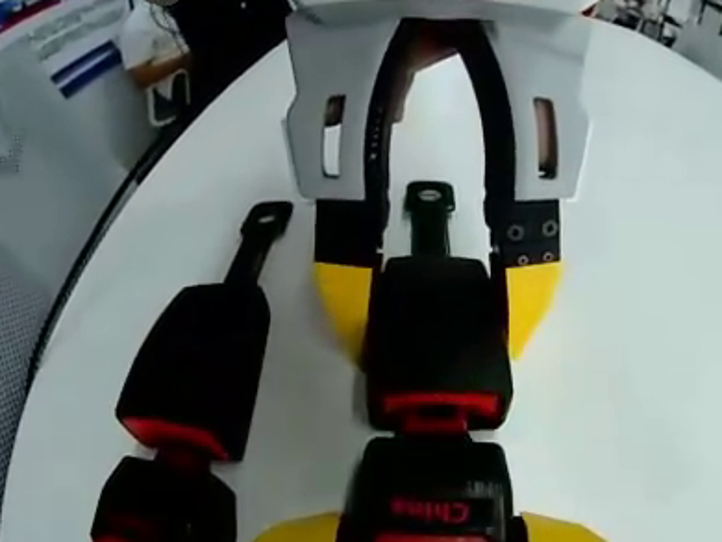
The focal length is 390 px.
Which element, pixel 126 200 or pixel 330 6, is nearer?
pixel 330 6

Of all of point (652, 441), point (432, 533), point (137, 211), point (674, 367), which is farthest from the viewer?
point (137, 211)

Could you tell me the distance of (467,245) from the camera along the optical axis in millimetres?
216

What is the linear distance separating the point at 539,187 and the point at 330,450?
12.6 centimetres

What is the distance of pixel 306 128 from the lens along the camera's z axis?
0.12 metres

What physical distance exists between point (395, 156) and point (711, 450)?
27.8cm

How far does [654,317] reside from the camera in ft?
0.56

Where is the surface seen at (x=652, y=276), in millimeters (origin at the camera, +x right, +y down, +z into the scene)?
(176, -3, 192)

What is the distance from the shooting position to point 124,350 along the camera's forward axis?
0.611 feet

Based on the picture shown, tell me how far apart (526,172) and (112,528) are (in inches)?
7.41

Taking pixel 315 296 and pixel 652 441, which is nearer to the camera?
pixel 652 441

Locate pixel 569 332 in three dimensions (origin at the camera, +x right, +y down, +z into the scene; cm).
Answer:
(10.1, 2.8, 17.1)

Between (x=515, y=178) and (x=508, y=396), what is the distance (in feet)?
0.25

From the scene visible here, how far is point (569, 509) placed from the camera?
11.5cm

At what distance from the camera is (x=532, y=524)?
8.1cm

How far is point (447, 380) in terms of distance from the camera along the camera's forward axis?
128 millimetres

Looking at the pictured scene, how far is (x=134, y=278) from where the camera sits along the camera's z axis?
0.22 m

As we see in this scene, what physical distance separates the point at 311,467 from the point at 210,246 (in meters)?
0.15

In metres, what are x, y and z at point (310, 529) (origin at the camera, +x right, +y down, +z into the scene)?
(-0.015, 0.066, 0.085)

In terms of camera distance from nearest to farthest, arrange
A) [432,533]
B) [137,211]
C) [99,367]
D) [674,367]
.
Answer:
[432,533]
[674,367]
[99,367]
[137,211]

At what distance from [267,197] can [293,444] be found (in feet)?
0.57

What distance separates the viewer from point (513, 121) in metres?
0.11

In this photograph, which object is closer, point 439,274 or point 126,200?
point 439,274
